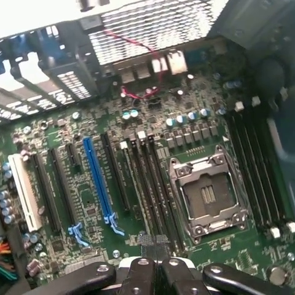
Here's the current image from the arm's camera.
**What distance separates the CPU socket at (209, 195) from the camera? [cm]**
I'd say 28.4 cm.

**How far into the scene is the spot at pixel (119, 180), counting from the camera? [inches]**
Looks like 10.6 in.

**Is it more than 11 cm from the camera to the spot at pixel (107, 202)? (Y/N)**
Y

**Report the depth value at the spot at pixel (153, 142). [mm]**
278 mm, roughly.

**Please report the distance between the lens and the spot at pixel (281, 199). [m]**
I'd estimate 0.285 m.

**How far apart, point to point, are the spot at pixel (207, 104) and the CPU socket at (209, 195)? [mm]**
Roughly 106 mm in a straight line.

